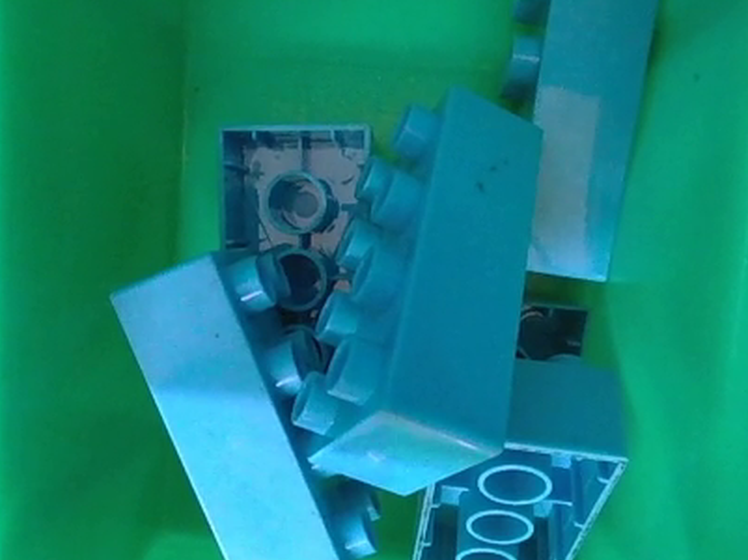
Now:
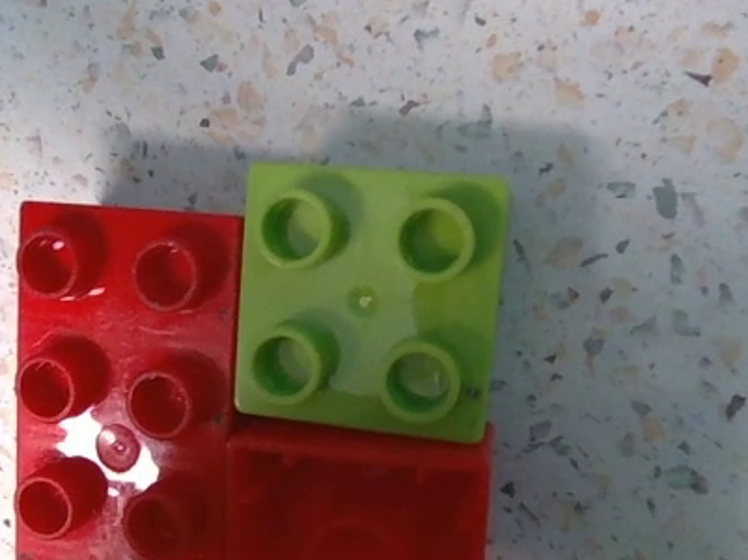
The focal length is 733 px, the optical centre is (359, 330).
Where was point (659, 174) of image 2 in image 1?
out of view
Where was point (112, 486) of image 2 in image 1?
out of view
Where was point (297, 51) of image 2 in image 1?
out of view
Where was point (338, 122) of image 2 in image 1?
out of view
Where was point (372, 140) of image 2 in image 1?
out of view
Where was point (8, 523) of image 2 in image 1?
out of view
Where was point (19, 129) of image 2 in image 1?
out of view
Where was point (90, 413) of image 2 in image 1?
out of view
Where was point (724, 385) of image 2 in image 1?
out of view
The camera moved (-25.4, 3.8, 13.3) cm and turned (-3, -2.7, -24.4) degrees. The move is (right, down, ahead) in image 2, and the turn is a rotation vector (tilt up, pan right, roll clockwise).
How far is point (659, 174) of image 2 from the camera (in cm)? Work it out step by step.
In image 1: out of view, so can't triangulate
Depth by eye ≈ 9.7 cm
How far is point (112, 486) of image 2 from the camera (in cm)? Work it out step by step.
In image 1: out of view, so can't triangulate
Depth by eye ≈ 9.8 cm
